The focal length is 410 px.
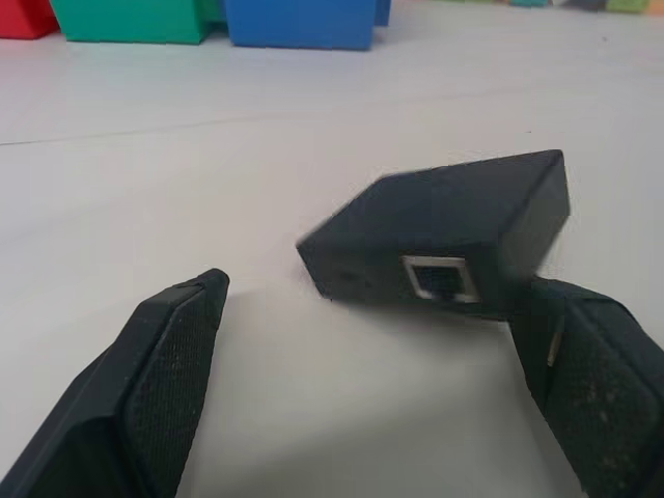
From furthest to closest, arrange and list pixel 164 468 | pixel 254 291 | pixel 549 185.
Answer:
1. pixel 254 291
2. pixel 549 185
3. pixel 164 468

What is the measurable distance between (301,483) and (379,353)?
0.04 m

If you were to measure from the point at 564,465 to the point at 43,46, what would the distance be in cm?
39.1

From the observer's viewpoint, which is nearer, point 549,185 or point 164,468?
point 164,468

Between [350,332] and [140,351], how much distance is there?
0.06 m

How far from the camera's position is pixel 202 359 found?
0.08m

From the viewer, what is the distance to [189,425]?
0.241ft

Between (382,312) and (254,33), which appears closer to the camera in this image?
(382,312)

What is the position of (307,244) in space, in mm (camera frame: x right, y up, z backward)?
(-6, 2, -101)

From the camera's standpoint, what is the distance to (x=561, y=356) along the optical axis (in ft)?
0.24

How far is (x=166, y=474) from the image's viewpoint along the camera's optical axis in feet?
0.21

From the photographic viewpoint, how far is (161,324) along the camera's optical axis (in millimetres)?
68

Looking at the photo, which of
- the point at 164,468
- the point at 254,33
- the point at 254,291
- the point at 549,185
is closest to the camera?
the point at 164,468

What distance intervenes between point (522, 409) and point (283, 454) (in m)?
0.05

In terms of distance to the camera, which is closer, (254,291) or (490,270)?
(490,270)

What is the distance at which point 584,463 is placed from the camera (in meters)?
0.07

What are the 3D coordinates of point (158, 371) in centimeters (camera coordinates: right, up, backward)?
(-2.7, -1.9, -6.4)

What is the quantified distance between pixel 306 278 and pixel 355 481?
2.22 inches

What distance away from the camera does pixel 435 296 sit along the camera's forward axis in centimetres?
8.6

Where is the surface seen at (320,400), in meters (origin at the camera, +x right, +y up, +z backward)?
(-0.003, -0.034, -0.092)

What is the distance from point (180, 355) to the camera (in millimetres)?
71

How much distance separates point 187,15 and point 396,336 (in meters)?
0.29

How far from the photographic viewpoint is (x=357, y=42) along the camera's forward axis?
0.29 meters
